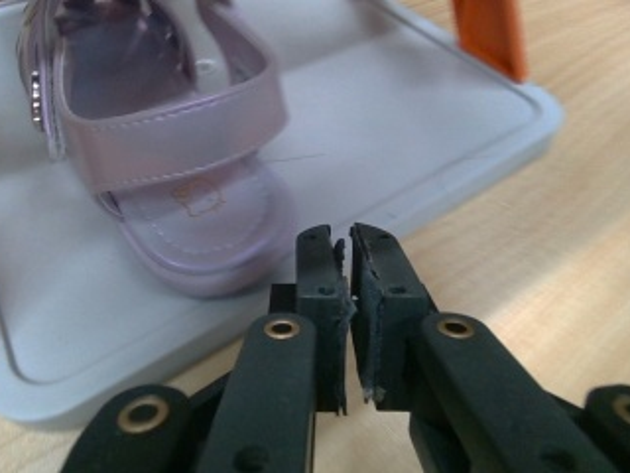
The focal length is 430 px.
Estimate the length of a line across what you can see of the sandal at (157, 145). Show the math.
Real span ≈ 5.9 cm
Edges: (53, 154), (274, 135)
Span in pixels = √((274 − 53)² + (154 − 135)²) = 222 px
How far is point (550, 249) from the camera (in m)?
0.156
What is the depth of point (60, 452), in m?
0.116
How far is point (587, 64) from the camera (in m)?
0.230
